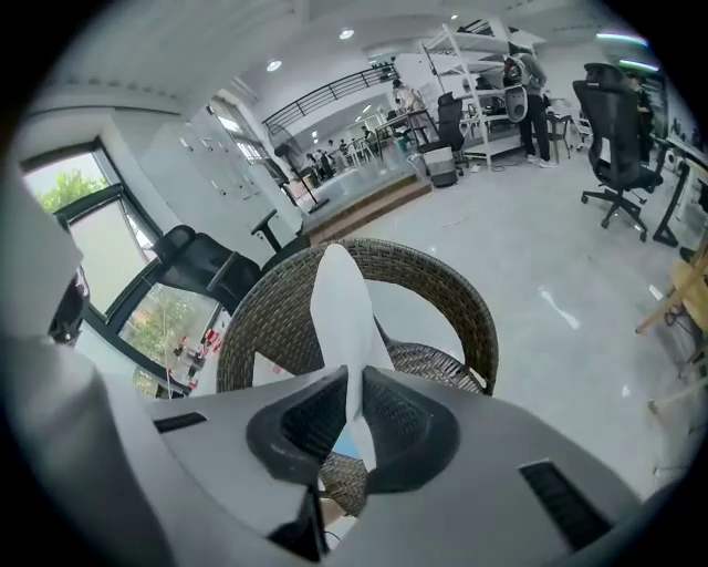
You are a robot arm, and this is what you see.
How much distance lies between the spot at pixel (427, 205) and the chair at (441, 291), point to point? Roughly 5.5 feet.
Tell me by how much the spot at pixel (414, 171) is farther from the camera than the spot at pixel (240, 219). Estimated 2.9 feet.
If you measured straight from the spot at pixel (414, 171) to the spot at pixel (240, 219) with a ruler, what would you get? That's roughly 7.3 feet.
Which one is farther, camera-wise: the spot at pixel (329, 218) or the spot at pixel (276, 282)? The spot at pixel (329, 218) is further.
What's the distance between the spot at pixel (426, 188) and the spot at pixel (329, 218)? Approximately 4.3 feet.
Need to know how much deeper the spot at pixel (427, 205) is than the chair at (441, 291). 4.3 feet behind.
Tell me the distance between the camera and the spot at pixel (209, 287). It's 1.9 feet away.
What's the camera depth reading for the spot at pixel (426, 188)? Estimated at 5.8 feet.
